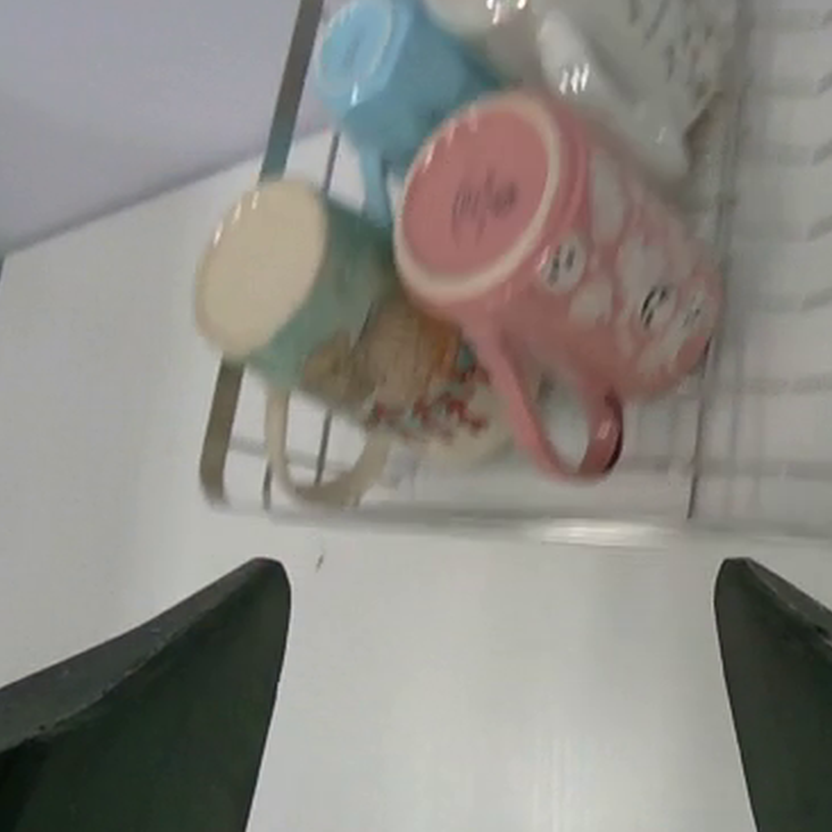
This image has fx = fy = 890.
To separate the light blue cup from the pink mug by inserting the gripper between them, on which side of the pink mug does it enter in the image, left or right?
Left
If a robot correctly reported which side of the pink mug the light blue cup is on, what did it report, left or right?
Left
